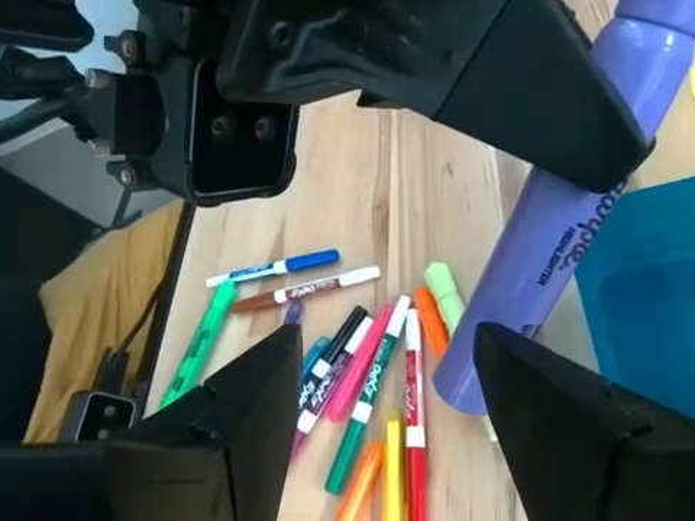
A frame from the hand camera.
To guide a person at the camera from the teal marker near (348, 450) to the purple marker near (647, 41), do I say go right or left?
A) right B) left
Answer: A
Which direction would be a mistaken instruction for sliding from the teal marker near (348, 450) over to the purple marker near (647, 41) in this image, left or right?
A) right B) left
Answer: B
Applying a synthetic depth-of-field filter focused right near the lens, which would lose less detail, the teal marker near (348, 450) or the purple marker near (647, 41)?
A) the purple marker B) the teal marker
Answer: A
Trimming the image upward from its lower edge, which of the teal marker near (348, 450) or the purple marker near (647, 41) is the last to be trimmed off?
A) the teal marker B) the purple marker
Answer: B
